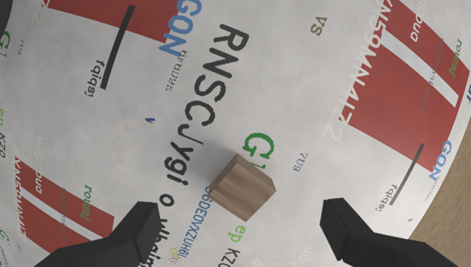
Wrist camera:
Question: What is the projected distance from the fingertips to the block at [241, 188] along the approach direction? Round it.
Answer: 4 cm.

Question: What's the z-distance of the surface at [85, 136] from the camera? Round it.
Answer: 15 cm.

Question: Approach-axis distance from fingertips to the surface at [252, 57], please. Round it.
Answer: 6 cm.

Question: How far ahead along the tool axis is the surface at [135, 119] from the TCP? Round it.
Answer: 6 cm.

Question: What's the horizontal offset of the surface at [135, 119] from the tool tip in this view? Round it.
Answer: Left: 7 cm.

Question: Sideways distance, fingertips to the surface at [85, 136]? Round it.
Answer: Left: 12 cm.

